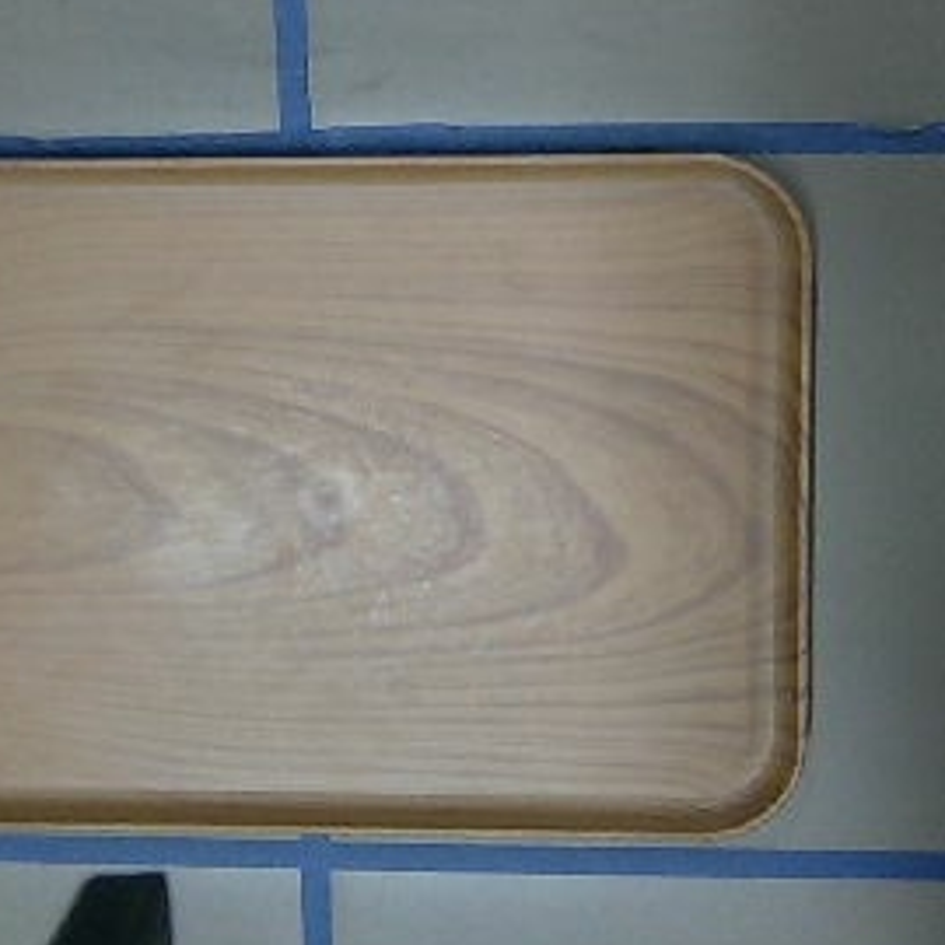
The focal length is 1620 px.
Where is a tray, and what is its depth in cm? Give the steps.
Position in the image: (348, 495)
Edge pixels: (327, 162), (327, 827)
Apparent span = 827 - 162 = 665 px
True span: about 22.4 cm
Distance from the camera = focal length * true span / apparent span = 1620 * 22.4 / 665 = 54.6 cm
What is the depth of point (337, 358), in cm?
52.6
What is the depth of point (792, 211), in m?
0.501
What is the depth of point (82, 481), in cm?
53.6
